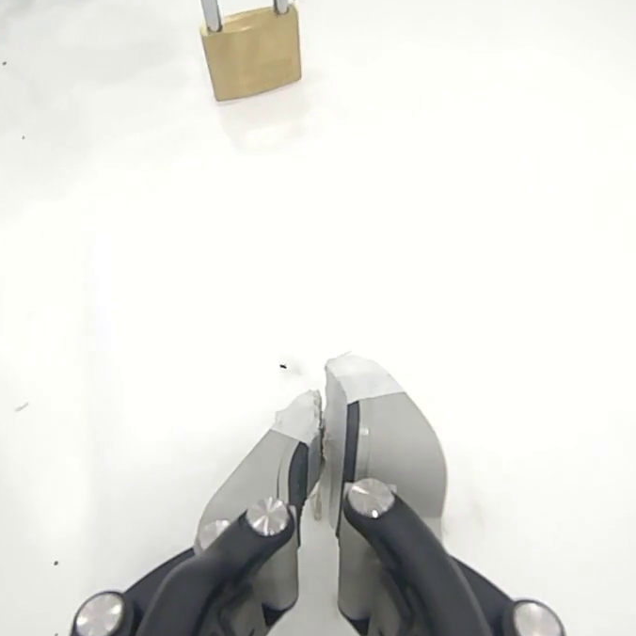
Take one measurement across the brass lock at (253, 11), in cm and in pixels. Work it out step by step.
Real size ≈ 4.1 cm
Opposite edges: (204, 22), (294, 3)
Size in pixels = √((294 - 204)² + (22 - 3)²) = 92 px
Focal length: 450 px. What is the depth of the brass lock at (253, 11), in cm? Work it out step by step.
Depth = focal length × real size / size in pixels = 450 × 4.1 / 92 = 20.1 cm
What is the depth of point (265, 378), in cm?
16.7
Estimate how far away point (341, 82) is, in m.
0.222
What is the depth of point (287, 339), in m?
0.172
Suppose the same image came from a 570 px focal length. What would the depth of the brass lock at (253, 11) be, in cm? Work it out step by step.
Depth = focal length × real size / size in pixels = 570 × 4.1 / 92 = 25.4 cm
